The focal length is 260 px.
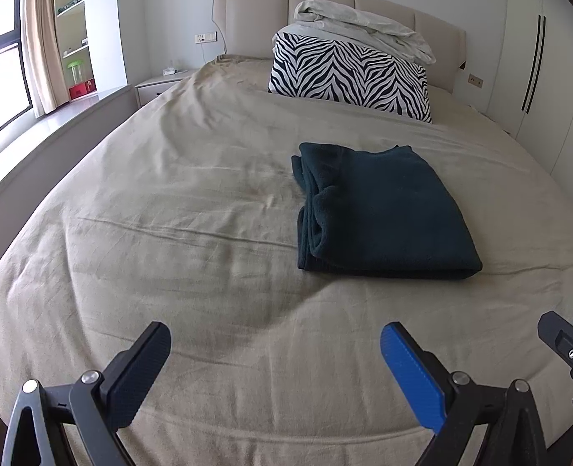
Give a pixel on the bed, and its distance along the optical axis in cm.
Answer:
(199,218), 30.9 cm

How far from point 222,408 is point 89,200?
1.235 ft

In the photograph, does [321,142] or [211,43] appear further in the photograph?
[211,43]

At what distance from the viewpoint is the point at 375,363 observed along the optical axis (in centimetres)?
19.8

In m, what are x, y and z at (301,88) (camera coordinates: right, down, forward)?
(0.055, -0.489, 0.768)

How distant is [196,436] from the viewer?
14.4 centimetres

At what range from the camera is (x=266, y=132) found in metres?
0.52

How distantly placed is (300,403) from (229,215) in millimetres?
230

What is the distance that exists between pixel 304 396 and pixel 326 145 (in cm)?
36.6

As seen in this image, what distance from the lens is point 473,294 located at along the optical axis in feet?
0.83

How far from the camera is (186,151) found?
43.9cm

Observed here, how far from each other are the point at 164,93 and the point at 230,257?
88.7 centimetres

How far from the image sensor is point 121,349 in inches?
7.30

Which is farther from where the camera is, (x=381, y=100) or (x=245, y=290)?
(x=381, y=100)

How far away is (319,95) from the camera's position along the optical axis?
0.77m

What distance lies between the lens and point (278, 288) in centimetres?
25.0

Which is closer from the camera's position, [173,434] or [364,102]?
[173,434]

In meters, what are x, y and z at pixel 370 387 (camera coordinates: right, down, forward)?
(0.074, 0.131, 0.182)
